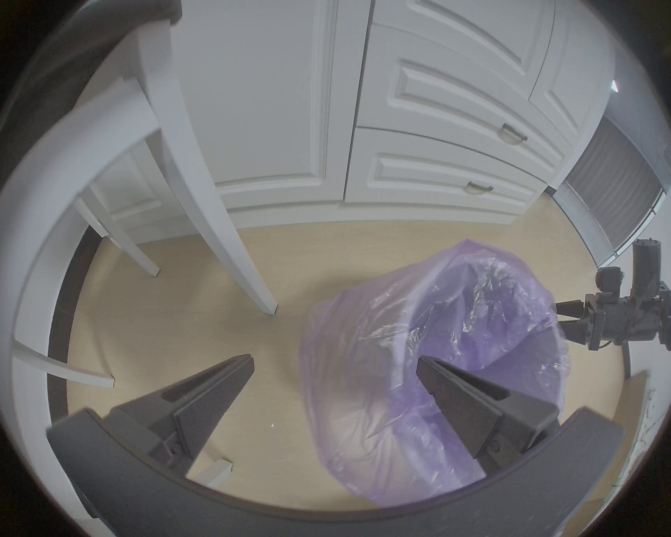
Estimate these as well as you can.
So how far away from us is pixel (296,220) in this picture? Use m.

Pixel (296,220) sits about 0.480 m away.

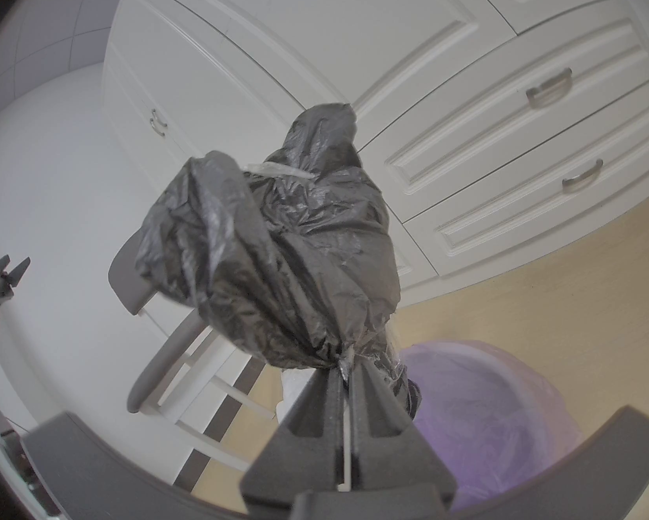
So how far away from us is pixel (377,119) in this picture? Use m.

Pixel (377,119) sits about 0.319 m away.

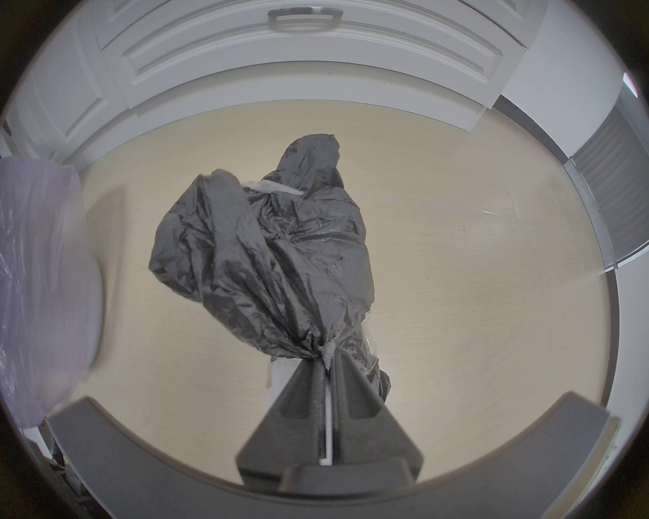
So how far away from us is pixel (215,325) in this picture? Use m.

Pixel (215,325) sits about 0.137 m away.

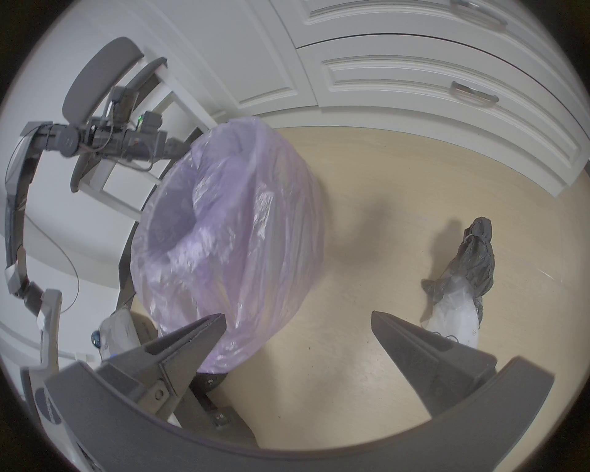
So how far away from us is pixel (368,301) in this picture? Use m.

Pixel (368,301) sits about 0.256 m away.

